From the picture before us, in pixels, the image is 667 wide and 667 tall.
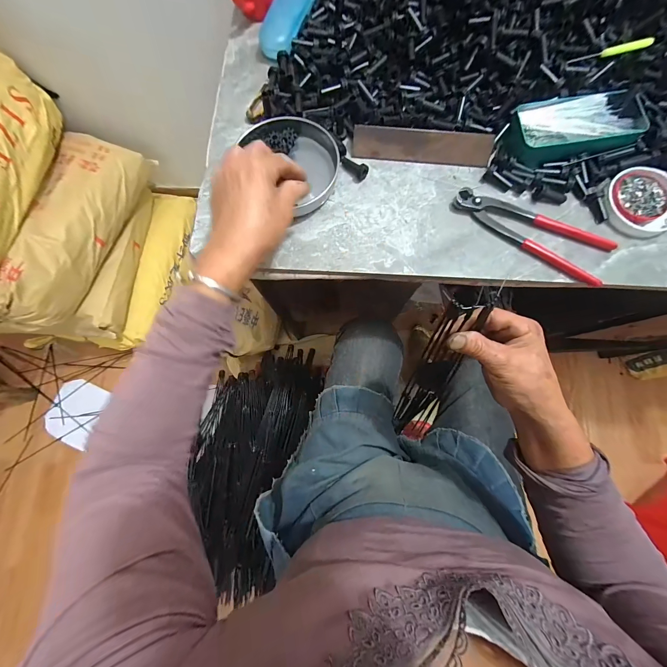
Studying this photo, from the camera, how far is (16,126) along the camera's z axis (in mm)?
709

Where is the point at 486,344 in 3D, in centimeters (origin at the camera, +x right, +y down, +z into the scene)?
(14.1, 1.0, 26.4)

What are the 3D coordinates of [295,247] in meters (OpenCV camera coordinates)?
(-0.049, -0.111, 0.371)

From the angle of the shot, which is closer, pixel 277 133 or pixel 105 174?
pixel 277 133

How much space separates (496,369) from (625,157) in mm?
370

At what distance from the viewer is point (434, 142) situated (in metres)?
0.381

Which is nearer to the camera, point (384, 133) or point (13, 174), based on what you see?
point (384, 133)

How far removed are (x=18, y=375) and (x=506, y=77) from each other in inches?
72.98

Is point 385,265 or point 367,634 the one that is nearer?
point 367,634

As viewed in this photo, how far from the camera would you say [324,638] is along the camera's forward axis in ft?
0.522

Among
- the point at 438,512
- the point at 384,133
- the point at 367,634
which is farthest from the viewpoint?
the point at 384,133

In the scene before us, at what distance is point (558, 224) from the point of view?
36.1 cm

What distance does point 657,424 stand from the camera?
3.700ft

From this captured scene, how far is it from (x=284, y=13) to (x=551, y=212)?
1.615ft

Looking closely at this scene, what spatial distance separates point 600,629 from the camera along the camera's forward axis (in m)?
0.182

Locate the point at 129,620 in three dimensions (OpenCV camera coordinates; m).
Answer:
(-0.098, 0.138, 0.137)

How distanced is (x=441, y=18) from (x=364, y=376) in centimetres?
52.3

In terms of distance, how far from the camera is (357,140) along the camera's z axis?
1.267 feet

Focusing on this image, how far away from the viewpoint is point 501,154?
39.2 centimetres

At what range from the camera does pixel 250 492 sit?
0.866m

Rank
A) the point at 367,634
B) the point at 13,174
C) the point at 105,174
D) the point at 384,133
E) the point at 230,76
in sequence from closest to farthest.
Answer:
the point at 367,634, the point at 384,133, the point at 230,76, the point at 13,174, the point at 105,174

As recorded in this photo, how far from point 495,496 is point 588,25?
68.7 cm

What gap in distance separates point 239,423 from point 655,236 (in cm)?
101.9
